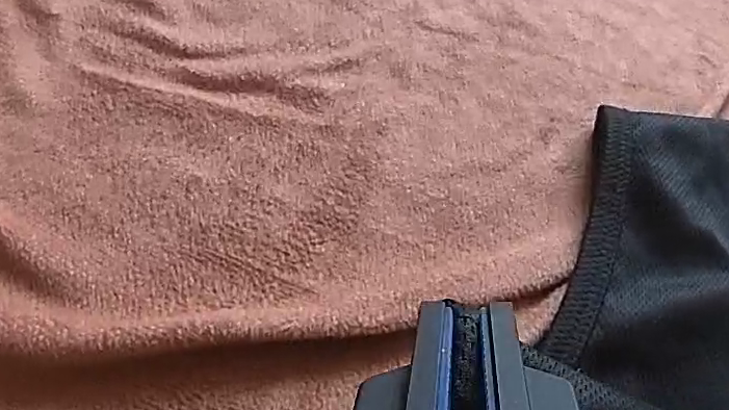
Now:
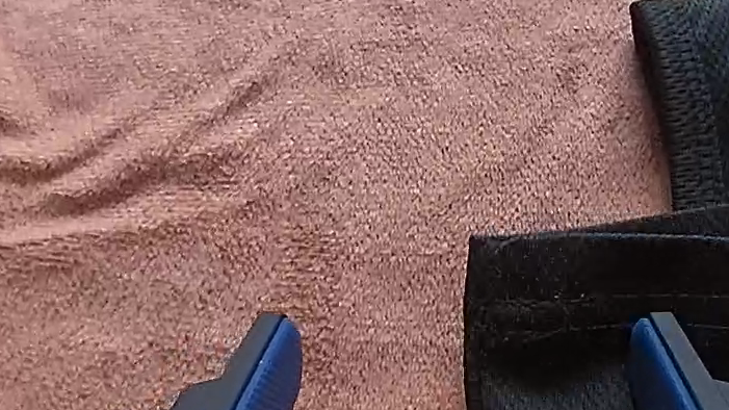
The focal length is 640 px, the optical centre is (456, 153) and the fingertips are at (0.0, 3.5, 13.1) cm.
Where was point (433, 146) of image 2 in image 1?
[452, 139]
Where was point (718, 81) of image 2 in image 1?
[636, 163]
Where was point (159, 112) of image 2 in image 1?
[278, 51]
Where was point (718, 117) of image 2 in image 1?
[629, 182]
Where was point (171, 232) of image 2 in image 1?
[267, 123]
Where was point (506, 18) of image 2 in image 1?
[519, 86]
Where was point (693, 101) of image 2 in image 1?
[617, 170]
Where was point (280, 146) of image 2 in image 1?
[356, 103]
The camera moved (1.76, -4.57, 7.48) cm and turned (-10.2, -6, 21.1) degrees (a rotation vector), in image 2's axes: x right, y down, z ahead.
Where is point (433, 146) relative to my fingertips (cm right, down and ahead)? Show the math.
In image 1: (452, 139)
Lens distortion: small
Corrected for the turn = (452, 139) rotated by (10.2, 6, -21.1) degrees = (492, 16)
Shift in y = 16 - 146 = -130 px
Pixels from centre = 16 - 153 = -137 px
Depth = (focal length × move down - pixels from centre × move ahead) / shift = (640 × (-4.57) - (-137) × 7.48) / (-130) = (-2924.8 - (-1024.76)) / (-130) = -1900.04 / (-130) = 14.6 cm
Right of the camera = (x - centre x) × depth / focal length = (433 - 456) × 14.6 / 640 = -0.5 cm
Down from the camera = (y - centre y) × depth / focal length = (146 - 153) × 14.6 / 640 = -0.2 cm
Offset = (right, down, depth) - fingertips = (-0.5, -0.2, 14.6) - (0.0, 3.5, 13.1) = (-0.5, -3.7, 1.5) cm
Between the fingers? no
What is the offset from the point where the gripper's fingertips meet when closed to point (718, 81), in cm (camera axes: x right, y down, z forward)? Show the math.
In image 1: (636, 163)
Lens distortion: noticeable, but triangulation still works here
Corrected for the turn = (636, 163) rotated by (10.2, 6, -21.1) degrees = (684, -34)
Shift in y = -34 - 81 = -115 px
Pixels from centre = -34 - 153 = -187 px
Depth = (focal length × move down - pixels from centre × move ahead) / shift = (640 × (-4.57) - (-187) × 7.48) / (-115) = (-2924.8 - (-1398.76)) / (-115) = -1526.04 / (-115) = 13.3 cm
Right of the camera ≈ 5.8 cm
Down from the camera ≈ -1.6 cm
Offset = (right, down, depth) - fingertips = (5.8, -1.6, 13.3) - (0.0, 3.5, 13.1) = (5.8, -5.1, 0.2) cm
Between the fingers? no
